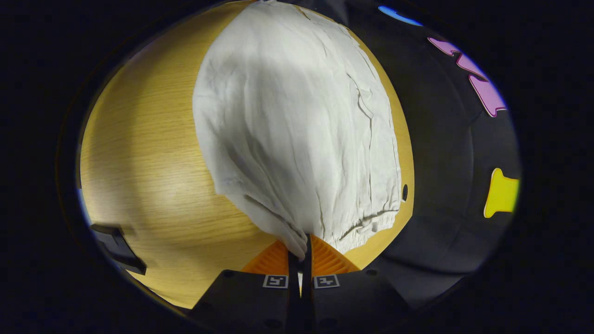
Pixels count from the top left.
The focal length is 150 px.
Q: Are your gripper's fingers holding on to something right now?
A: Yes, they are pinching some fabric.
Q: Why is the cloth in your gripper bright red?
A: The cloth isn't red; it's white.
Q: please estimate depth for the point at (304, 78)
A: Approx. 13.6 cm
Q: How far is the point at (267, 185) from me, looking through this camera?
A: Approx. 11.4 cm
Q: So how far away from us is the point near (297, 130) in this picture?
A: Approx. 13.1 cm
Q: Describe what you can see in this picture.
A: A gripper with orange and black fingers is pinching a crumpled white cloth over a light wooden surface, with a dark area to the right that has blue, pink-purple and yellow patches on it.
